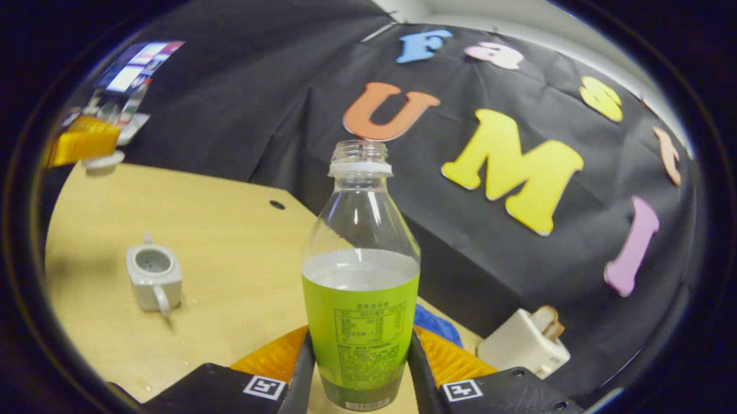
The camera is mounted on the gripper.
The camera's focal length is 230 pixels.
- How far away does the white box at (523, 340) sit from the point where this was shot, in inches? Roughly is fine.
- 11 inches
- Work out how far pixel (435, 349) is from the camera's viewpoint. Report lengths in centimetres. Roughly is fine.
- 9 centimetres
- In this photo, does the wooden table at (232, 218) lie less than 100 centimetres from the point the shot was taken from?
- Yes
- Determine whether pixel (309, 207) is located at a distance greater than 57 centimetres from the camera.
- Yes
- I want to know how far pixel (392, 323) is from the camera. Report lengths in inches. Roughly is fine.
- 4 inches
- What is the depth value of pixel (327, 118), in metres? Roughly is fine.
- 0.91 metres
